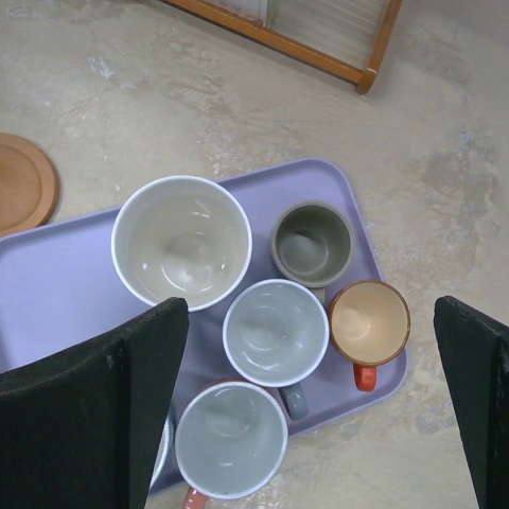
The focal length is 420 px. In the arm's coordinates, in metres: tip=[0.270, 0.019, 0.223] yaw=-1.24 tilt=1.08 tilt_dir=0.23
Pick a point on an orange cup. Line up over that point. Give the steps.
Orange cup: at (368, 313)
Where the gripper would land: (264, 320)
Offset right in the picture ≈ 0.087 m
Offset up in the picture ≈ 0.006 m
Picture right, in the arm's axes = (cos(yaw), sin(yaw)) = (cos(-1.24), sin(-1.24)) = (0.325, -0.946)
Picture up, in the arm's axes = (-sin(yaw), cos(yaw)) = (0.946, 0.325)
Move = offset right · picture right + offset up · picture up = 0.087 · (0.325, -0.946) + 0.006 · (0.946, 0.325) = (0.034, -0.080) m
New position = tip + move = (0.270, 0.019) + (0.034, -0.080) = (0.304, -0.061) m
Distance to move = √(0.034² + (-0.080)²) = 0.087 m
Lined up to begin with (within 0.02 m)? 0.087 ≥ 0.02, so no
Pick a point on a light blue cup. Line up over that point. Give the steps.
Light blue cup: at (277, 331)
Where the gripper would land: (264, 320)
Offset right in the picture ≈ 0.011 m
Offset up in the picture ≈ -0.009 m
Picture right, in the arm's axes = (cos(yaw), sin(yaw)) = (cos(-1.24), sin(-1.24)) = (0.325, -0.946)
Picture up, in the arm's axes = (-sin(yaw), cos(yaw)) = (0.946, 0.325)
Move = offset right · picture right + offset up · picture up = 0.011 · (0.325, -0.946) + (-0.009) · (0.946, 0.325) = (-0.005, -0.013) m
New position = tip + move = (0.270, 0.019) + (-0.005, -0.013) = (0.265, 0.006) m
Distance to move = √((-0.005)² + (-0.013)²) = 0.014 m
Lined up to begin with (within 0.02 m)? 0.014 < 0.02, so yes
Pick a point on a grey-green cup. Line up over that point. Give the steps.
Grey-green cup: at (312, 235)
Where the gripper would land: (264, 320)
Offset right in the picture ≈ 0.040 m
Offset up in the picture ≈ 0.073 m
Picture right, in the arm's axes = (cos(yaw), sin(yaw)) = (cos(-1.24), sin(-1.24)) = (0.325, -0.946)
Picture up, in the arm's axes = (-sin(yaw), cos(yaw)) = (0.946, 0.325)
Move = offset right · picture right + offset up · picture up = 0.040 · (0.325, -0.946) + 0.073 · (0.946, 0.325) = (0.082, -0.014) m
New position = tip + move = (0.270, 0.019) + (0.082, -0.014) = (0.352, 0.005) m
Distance to move = √(0.082² + (-0.014)²) = 0.083 m
Lined up to begin with (within 0.02 m)? 0.083 ≥ 0.02, so no
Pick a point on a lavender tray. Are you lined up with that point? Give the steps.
Lavender tray: at (48, 291)
Where the gripper would land: (264, 320)
Offset right in the picture ≈ -0.169 m
Offset up in the picture ≈ 0.021 m
Picture right, in the arm's axes = (cos(yaw), sin(yaw)) = (cos(-1.24), sin(-1.24)) = (0.325, -0.946)
Picture up, in the arm's axes = (-sin(yaw), cos(yaw)) = (0.946, 0.325)
Move = offset right · picture right + offset up · picture up = -0.169 · (0.325, -0.946) + 0.021 · (0.946, 0.325) = (-0.035, 0.167) m
New position = tip + move = (0.270, 0.019) + (-0.035, 0.167) = (0.235, 0.186) m
Distance to move = √((-0.035)² + 0.167²) = 0.171 m
Lined up (within 0.02 m)? 0.171 ≥ 0.02, so no
